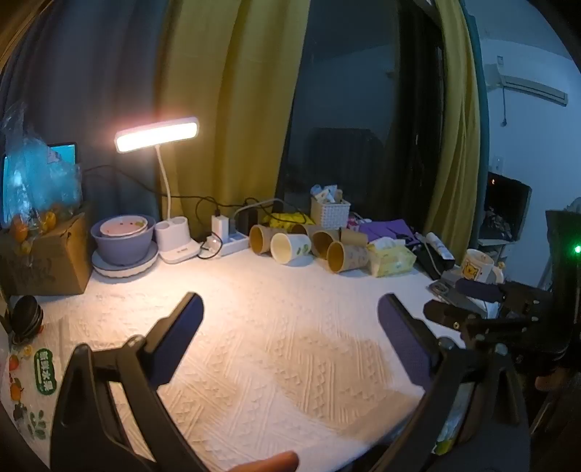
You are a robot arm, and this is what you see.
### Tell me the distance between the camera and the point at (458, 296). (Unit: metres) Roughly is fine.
about 0.40 m

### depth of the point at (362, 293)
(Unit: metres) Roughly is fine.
about 0.44 m

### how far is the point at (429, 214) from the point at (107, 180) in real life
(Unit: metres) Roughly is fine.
about 1.40 m

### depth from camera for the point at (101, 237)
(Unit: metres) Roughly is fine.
about 0.33 m

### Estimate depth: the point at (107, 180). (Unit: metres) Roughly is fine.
about 0.42 m

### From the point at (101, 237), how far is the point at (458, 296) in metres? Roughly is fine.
about 0.80 m

